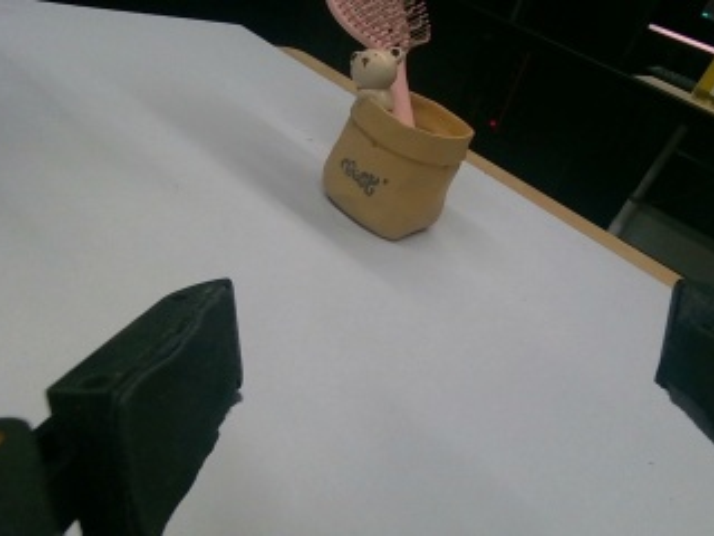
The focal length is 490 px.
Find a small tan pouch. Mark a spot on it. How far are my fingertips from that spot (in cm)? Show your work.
Where the fingertips would meet: pixel (448, 296), depth ≈ 11.2 cm
Small tan pouch: pixel (391, 164), depth ≈ 29.2 cm
Forward = object depth - fingertip depth = 29.2 - 11.2 = 18.0 cm
Right of the fingertips ≈ -2.0 cm
Down from the fingertips ≈ -6.9 cm
Distance = sqrt(forward^2 + right^2 + down^2) = sqrt(18.0^2 + (-2.0)^2 + (-6.9)^2) = 19.4 cm
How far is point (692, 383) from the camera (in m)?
0.083
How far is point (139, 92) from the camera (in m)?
0.374
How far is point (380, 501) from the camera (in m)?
0.171
